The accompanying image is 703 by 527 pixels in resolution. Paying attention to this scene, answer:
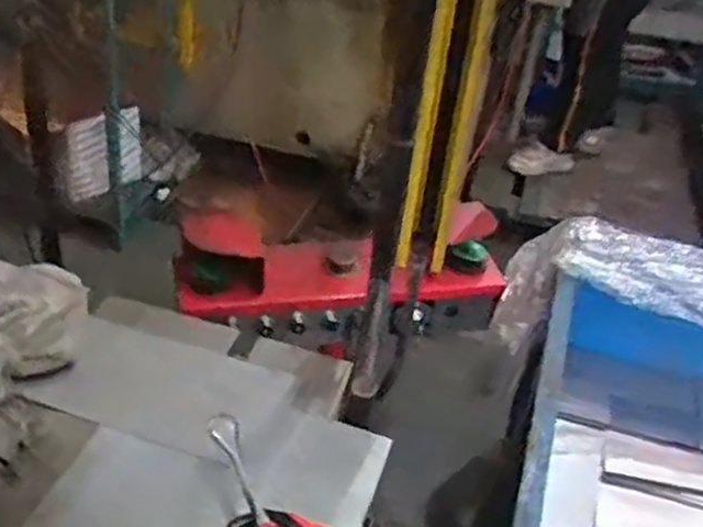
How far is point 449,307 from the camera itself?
1418 mm

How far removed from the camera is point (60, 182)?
268.9 cm

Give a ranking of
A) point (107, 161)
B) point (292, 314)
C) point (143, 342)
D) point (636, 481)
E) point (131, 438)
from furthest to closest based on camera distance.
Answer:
point (107, 161), point (636, 481), point (292, 314), point (143, 342), point (131, 438)

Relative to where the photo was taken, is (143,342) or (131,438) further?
(143,342)

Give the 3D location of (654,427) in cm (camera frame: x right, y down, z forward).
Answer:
(63.2, 34.3, 165.7)

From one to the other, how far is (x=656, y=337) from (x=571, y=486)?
0.38 meters

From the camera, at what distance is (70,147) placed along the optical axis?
2.57 metres

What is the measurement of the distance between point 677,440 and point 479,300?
604 mm

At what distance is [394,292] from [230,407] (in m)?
0.60

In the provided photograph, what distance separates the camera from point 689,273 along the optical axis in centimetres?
165.3

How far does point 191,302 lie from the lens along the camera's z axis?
4.281 ft

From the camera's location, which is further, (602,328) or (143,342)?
(602,328)

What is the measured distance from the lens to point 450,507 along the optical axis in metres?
1.86

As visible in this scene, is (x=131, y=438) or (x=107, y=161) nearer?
(x=131, y=438)

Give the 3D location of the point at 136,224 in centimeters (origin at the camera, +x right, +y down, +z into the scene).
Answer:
(-76.5, -13.9, 282.2)

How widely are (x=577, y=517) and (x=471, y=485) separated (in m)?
0.36

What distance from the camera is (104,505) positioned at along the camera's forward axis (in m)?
0.67

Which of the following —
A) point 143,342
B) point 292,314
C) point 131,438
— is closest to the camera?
point 131,438

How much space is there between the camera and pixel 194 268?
1275mm

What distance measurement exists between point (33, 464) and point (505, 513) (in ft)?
4.50

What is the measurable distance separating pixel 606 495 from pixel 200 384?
3.407ft

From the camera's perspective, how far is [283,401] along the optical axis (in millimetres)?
796

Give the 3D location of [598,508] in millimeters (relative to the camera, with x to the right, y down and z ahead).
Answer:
(474, 472, 1526)
